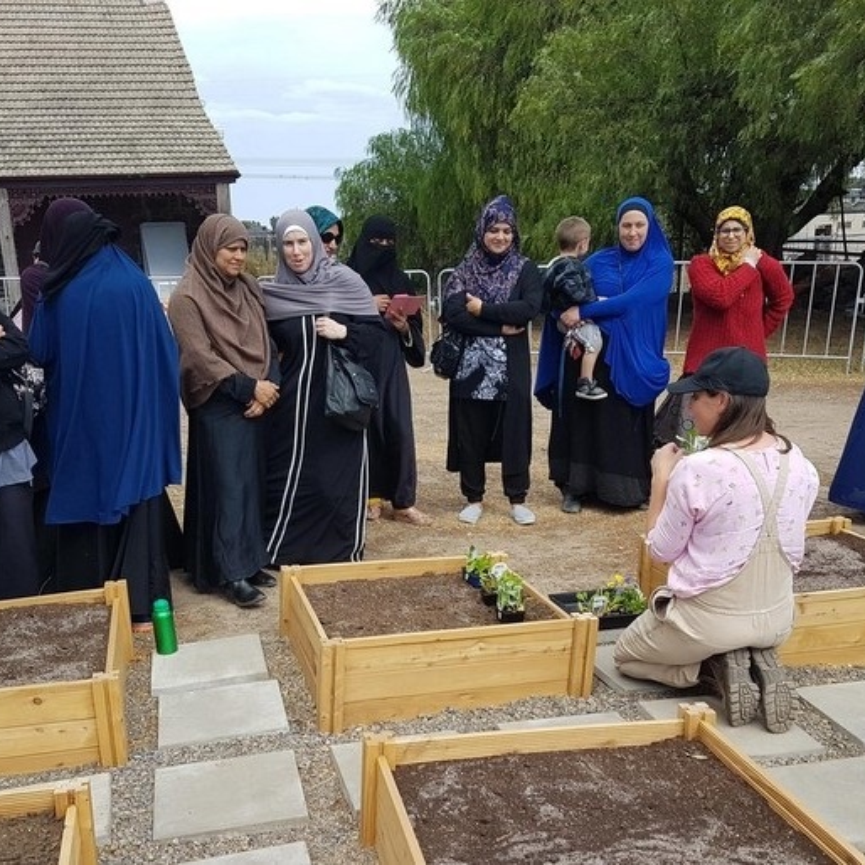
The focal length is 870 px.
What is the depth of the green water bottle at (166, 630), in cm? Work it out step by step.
Edge pixels: (160, 598), (168, 655)
Real span ≈ 24.4 cm
Apparent span = √((168 - 160)² + (655 - 598)²) = 58 px
Depth = focal length × real span / apparent span = 870 × 24.4 / 58 = 366.0 cm
